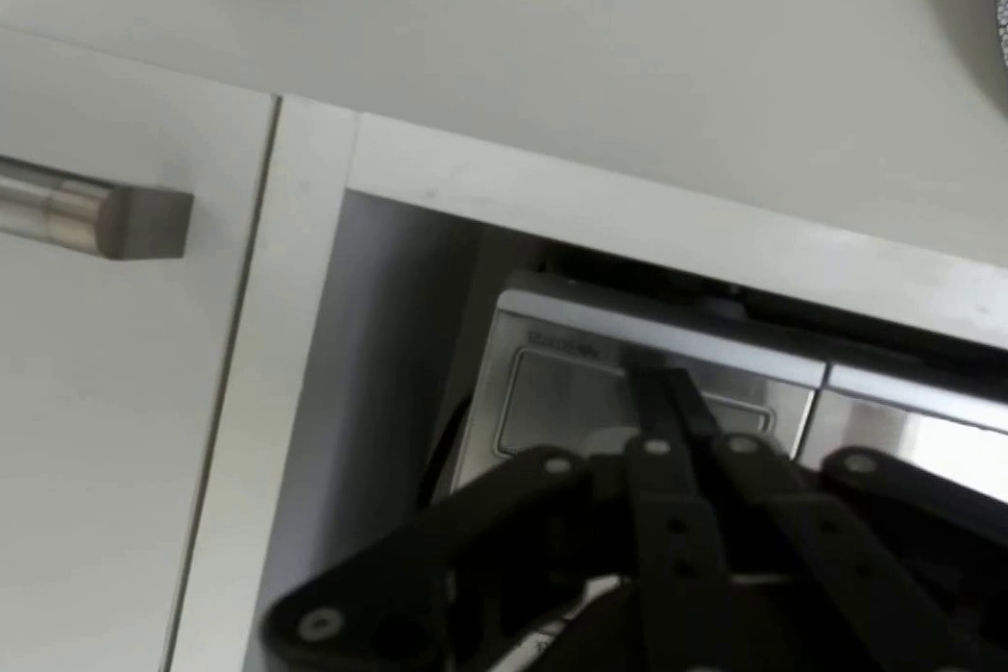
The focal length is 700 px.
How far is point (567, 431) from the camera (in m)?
0.187
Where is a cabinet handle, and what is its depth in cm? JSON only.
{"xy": [117, 222], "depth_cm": 14.6}
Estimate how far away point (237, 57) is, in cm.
52.2
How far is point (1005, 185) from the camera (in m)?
0.522
